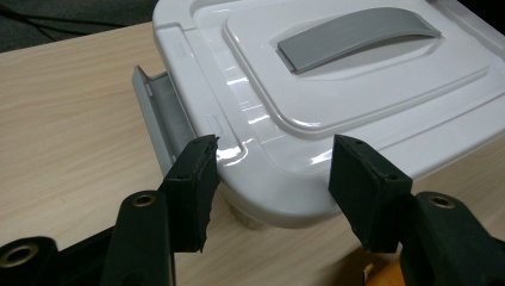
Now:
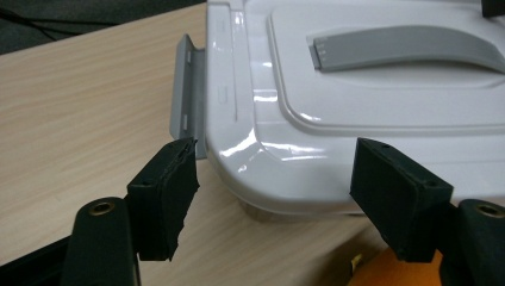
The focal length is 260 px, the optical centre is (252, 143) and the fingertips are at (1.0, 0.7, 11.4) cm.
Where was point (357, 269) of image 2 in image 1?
[369, 279]
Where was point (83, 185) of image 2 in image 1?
[90, 187]
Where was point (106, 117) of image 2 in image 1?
[113, 119]
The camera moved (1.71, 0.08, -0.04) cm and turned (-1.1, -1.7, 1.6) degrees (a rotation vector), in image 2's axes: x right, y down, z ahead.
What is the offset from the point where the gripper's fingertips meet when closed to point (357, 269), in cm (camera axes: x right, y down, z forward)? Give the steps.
Same point in image 1: (369, 279)
Lens distortion: small
With the camera's turn undone = (369, 279) rotated by (1.1, 1.7, -1.6) degrees = (381, 271)
Parallax in x = 381 − 357 = 24 px
Pixels from centre = 381 − 252 = 129 px
Depth = (focal length × move right − pixels from centre × move ahead) ÷ parallax = (260 × 1.71 − 129 × (-0.04)) ÷ 24 = (444.6 − (-5.16)) ÷ 24 = 449.76 ÷ 24 = 18.7 cm
Right of the camera ≈ 7.7 cm
Down from the camera ≈ 9.3 cm
From the fingertips = (right, down, depth) − fingertips = (7.7, 9.3, 18.7) − (1.0, 0.7, 11.4) = (6.7, 8.6, 7.3) cm
If I closed now, would that point be between the fingertips? no
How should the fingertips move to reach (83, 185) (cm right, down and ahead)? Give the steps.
Same point in image 1: (90, 187)
Lens distortion: small
With the camera's turn undone = (90, 187) rotated by (1.1, 1.7, -1.6) degrees = (102, 185)
Parallax in x = 102 − 83 = 19 px
Pixels from centre = 102 − 252 = -150 px
Depth = (focal length × move right − pixels from centre × move ahead) ÷ parallax = (260 × 1.71 − (-150) × (-0.04)) ÷ 19 = (444.6 − 6) ÷ 19 = 438.6 ÷ 19 = 23.1 cm
Right of the camera ≈ -15.2 cm
Down from the camera ≈ 3.8 cm
From the fingertips = (right, down, depth) − fingertips = (-15.2, 3.8, 23.1) − (1.0, 0.7, 11.4) = (-16.2, 3.1, 11.7) cm
If I closed now, would that point be between the fingertips? no
